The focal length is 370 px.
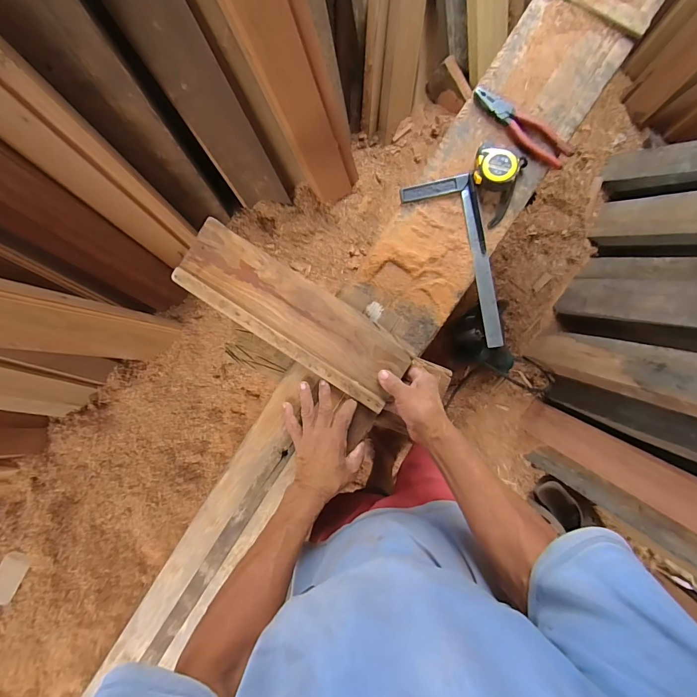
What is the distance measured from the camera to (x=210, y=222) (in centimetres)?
58.3

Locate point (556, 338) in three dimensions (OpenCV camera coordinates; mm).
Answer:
(614, -30, 1086)

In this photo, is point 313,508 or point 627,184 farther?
point 627,184

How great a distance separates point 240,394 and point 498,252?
2.842ft

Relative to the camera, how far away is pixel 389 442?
1.22m

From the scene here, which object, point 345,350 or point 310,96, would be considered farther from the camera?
point 310,96

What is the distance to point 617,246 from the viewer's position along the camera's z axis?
102.0 cm

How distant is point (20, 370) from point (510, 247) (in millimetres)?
1250

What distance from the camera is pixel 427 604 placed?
0.31 meters

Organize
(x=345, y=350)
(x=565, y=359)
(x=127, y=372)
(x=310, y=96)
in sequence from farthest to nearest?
1. (x=565, y=359)
2. (x=127, y=372)
3. (x=310, y=96)
4. (x=345, y=350)

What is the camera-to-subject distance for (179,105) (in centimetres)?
67.7

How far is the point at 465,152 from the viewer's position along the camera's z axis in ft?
2.07

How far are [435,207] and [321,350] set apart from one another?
31.8 centimetres

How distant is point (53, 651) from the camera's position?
0.74 meters

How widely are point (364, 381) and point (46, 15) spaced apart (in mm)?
647

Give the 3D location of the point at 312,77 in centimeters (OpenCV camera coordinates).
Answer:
(-6.7, -50.3, 68.4)

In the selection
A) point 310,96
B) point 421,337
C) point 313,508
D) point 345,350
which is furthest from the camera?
point 310,96

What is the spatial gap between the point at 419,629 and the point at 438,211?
0.58 m

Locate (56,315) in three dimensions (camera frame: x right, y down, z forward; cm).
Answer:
(-51.5, -5.8, 64.9)

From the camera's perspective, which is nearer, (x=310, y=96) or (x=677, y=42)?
(x=310, y=96)

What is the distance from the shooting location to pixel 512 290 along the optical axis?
1162mm

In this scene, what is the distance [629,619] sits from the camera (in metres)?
0.28

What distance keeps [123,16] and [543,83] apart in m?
0.66
